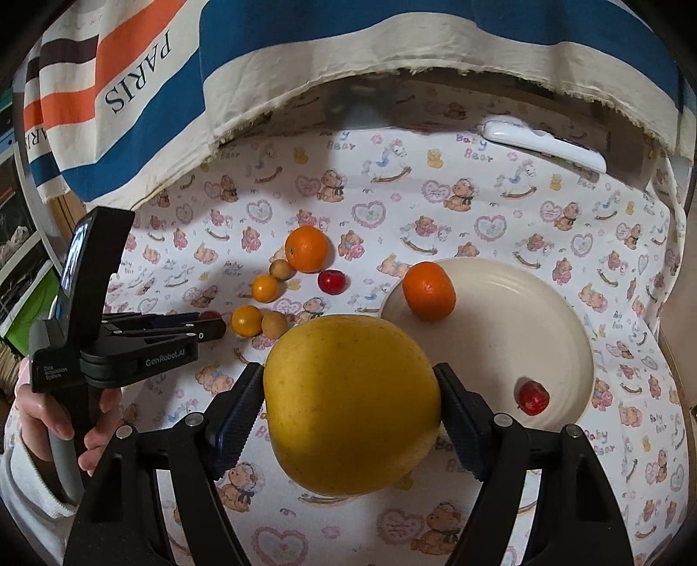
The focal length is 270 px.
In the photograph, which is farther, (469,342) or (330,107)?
(330,107)

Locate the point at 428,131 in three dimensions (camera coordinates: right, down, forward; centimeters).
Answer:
(7.6, -15.5, 21.2)

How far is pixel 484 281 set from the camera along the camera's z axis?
24.5cm

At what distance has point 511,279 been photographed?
0.778 feet

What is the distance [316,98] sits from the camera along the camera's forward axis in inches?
11.60

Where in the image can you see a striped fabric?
[218,65]

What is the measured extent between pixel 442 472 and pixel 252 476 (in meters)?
0.125

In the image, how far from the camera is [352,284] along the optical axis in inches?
10.98

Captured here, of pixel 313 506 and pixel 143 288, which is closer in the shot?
pixel 313 506

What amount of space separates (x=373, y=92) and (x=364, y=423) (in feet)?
0.884

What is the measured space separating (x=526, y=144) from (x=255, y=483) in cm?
35.0

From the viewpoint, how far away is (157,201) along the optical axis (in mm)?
312

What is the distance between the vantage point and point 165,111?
0.175m

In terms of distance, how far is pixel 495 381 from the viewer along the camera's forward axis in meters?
0.176

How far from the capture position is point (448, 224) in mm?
262

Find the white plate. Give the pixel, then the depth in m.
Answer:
[523, 331], 0.204 m

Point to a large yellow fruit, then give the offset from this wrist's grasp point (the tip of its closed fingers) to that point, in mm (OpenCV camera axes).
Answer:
(351, 409), offset (0, -1, -52)

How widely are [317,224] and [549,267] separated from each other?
11.19 inches

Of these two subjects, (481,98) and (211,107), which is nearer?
(211,107)

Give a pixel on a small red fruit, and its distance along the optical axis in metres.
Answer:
[532, 397], 0.141 metres

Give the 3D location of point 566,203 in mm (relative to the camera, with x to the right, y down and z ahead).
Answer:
(232, -96, 202)
